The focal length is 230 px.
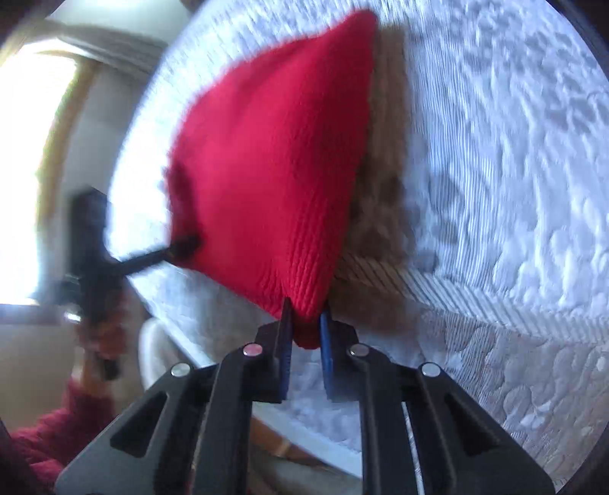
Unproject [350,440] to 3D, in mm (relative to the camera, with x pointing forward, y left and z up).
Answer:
(160, -42, -175)

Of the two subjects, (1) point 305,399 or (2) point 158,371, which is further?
(2) point 158,371

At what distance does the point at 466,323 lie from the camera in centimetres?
12.1

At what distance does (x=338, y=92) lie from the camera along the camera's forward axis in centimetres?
14.3

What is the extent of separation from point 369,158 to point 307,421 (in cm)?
24.5

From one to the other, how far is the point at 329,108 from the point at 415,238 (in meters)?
0.106

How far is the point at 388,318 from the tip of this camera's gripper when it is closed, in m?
0.059

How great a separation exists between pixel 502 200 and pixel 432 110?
8.1cm

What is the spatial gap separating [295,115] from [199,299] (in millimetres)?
235

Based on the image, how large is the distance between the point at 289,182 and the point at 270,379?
0.391 ft

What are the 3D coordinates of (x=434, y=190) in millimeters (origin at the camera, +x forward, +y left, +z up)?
(128, -82, 38)

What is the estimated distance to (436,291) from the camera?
0.426 feet

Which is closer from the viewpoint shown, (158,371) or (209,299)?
(209,299)

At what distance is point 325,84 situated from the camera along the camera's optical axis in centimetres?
14.2

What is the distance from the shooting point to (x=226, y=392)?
58 mm

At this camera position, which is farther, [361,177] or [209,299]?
[209,299]

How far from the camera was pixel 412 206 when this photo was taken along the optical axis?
137 millimetres

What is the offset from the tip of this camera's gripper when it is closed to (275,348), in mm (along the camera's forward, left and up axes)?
(-44, 13, -2)

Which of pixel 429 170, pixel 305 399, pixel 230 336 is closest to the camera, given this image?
pixel 429 170

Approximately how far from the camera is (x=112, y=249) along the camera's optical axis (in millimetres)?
549

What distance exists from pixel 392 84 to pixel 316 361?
241mm

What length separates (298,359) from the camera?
0.633 ft

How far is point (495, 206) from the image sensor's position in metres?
0.110

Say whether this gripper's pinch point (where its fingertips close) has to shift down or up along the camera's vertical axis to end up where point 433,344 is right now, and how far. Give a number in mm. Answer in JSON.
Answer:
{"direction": "down", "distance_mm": 27}

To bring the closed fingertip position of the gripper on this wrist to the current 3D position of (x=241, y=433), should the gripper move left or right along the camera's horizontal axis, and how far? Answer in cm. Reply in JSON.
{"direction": "left", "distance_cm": 1.8}

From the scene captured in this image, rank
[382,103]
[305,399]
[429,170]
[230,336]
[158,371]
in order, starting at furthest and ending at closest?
[158,371], [230,336], [305,399], [382,103], [429,170]

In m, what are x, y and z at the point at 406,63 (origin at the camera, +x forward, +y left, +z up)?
(0.140, -0.088, 0.162)
